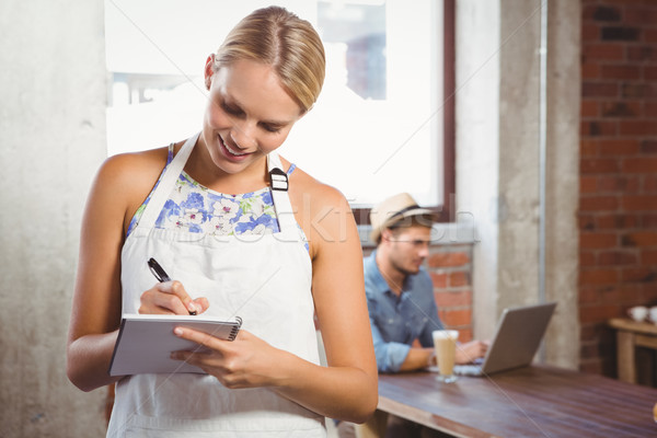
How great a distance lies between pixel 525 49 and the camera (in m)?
3.06

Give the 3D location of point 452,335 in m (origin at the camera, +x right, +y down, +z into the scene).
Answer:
(0.39, 0.37, 2.15)

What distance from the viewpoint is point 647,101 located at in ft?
10.9

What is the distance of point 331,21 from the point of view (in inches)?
116

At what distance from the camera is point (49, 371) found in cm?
233

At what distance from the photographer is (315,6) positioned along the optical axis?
9.33 ft

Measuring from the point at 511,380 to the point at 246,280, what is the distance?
126cm

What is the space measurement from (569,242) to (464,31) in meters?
1.11

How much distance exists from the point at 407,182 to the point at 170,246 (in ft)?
7.13

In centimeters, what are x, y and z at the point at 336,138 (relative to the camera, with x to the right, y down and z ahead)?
(3, -34, 285)

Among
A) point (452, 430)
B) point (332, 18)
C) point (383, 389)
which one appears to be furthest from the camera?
point (332, 18)

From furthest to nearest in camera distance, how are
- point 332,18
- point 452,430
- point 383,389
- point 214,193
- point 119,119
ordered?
1. point 332,18
2. point 119,119
3. point 383,389
4. point 452,430
5. point 214,193

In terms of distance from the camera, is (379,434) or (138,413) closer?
(138,413)

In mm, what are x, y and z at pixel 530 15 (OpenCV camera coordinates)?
(899, -904, 3039)

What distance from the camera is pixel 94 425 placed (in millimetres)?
2383

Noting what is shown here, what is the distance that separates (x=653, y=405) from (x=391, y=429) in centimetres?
78

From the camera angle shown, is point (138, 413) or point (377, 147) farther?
point (377, 147)

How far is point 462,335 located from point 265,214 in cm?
216

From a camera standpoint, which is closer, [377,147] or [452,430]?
[452,430]

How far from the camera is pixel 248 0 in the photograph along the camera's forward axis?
2.50 metres

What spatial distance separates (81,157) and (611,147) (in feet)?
7.88

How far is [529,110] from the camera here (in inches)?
122

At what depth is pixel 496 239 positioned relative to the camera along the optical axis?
3.08 meters
